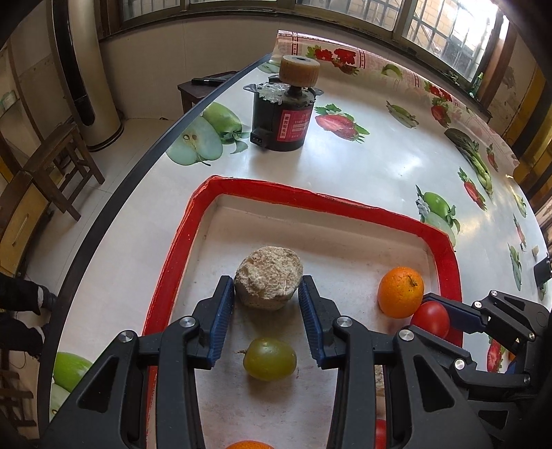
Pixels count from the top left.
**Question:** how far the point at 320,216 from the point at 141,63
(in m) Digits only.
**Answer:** 1.683

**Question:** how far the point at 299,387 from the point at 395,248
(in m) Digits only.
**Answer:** 0.127

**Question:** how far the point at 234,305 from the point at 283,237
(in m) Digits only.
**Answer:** 0.056

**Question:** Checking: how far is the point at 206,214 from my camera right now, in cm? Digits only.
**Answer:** 14.1

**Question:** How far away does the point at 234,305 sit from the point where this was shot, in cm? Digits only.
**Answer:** 12.1

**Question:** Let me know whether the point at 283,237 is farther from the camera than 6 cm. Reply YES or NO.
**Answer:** YES.

